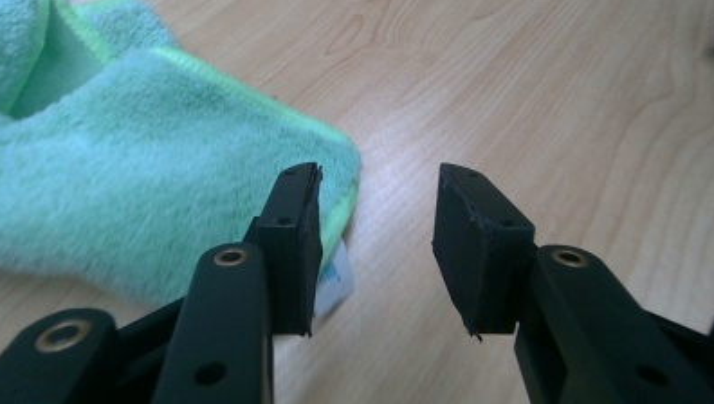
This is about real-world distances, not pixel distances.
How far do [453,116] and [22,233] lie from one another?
183 millimetres

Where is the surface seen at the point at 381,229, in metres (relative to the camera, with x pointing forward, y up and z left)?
(0.163, -0.012, -0.010)

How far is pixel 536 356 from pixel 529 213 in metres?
0.111

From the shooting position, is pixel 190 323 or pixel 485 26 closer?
pixel 190 323

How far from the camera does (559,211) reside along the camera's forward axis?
17.3 cm

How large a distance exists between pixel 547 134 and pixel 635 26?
4.33 inches

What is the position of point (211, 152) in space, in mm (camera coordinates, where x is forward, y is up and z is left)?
(162, 21, 60)

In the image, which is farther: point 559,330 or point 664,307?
point 664,307

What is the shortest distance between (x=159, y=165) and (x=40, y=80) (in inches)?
3.06

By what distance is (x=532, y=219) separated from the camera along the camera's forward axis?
0.558ft

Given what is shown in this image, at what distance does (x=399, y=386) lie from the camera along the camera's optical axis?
13.7 cm

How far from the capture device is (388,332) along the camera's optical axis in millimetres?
145

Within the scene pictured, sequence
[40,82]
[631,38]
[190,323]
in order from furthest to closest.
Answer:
[631,38] > [40,82] > [190,323]

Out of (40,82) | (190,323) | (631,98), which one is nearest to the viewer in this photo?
(190,323)

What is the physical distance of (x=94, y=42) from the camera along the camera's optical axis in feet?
0.598

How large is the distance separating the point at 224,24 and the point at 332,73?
0.067m

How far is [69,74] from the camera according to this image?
17.7 cm

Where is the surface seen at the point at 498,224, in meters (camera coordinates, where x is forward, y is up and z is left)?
(0.076, -0.004, -0.027)

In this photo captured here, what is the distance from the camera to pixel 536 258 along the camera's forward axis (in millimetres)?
75

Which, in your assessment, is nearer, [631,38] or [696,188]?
[696,188]

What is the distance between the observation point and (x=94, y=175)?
0.482 ft

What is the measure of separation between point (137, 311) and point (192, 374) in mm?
104

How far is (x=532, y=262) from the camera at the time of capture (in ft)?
0.249
